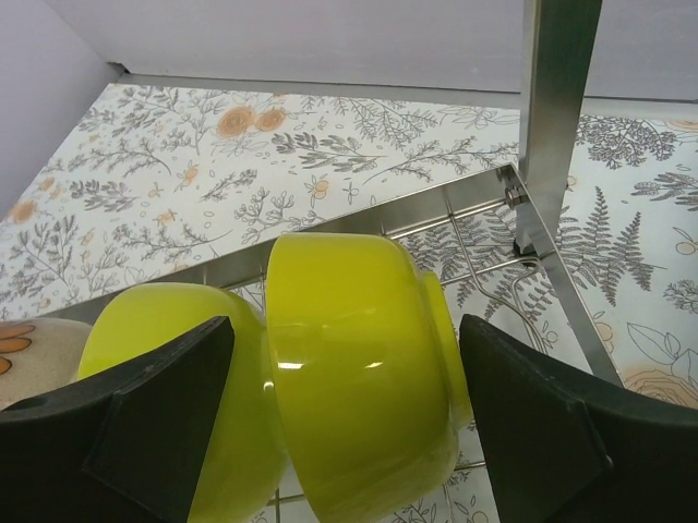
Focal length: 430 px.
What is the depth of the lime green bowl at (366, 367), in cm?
12.6
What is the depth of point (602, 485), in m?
0.06
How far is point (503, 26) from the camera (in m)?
0.29
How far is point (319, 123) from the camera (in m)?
0.37
